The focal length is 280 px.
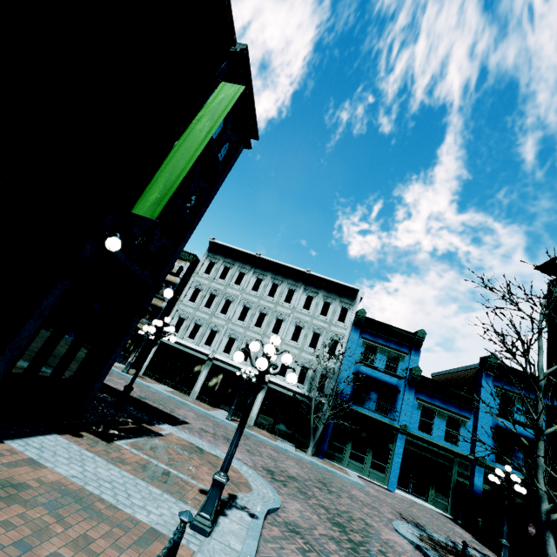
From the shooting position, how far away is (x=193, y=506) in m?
5.72

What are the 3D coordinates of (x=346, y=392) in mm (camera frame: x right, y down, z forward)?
(5267, 8822, 21469)

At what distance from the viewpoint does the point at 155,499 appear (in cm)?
531

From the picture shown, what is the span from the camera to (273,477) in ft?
34.9

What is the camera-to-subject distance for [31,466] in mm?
4738

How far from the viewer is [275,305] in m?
24.9

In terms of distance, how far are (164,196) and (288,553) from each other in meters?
8.22

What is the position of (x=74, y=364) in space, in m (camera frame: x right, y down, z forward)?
(-5.42, 2.28, 7.40)

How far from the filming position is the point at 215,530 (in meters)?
5.12

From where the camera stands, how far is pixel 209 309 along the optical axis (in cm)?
2511

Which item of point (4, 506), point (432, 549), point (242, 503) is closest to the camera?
point (4, 506)

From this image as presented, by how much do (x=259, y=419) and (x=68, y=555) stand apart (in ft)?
64.2

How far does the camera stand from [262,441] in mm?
17156

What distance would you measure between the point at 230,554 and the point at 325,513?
593cm

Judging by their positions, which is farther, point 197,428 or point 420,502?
point 420,502

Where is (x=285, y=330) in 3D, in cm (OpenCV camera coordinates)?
(64, 445, 2394)

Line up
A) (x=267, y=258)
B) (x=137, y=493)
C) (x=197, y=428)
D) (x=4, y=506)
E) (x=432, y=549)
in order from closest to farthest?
(x=4, y=506) < (x=137, y=493) < (x=432, y=549) < (x=197, y=428) < (x=267, y=258)

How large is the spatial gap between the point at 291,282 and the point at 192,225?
16.6 m

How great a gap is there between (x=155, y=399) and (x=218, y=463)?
8452 mm

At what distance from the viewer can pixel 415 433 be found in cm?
1983

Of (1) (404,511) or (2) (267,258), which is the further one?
(2) (267,258)

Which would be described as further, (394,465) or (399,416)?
(399,416)

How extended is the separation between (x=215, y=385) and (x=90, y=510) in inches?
746
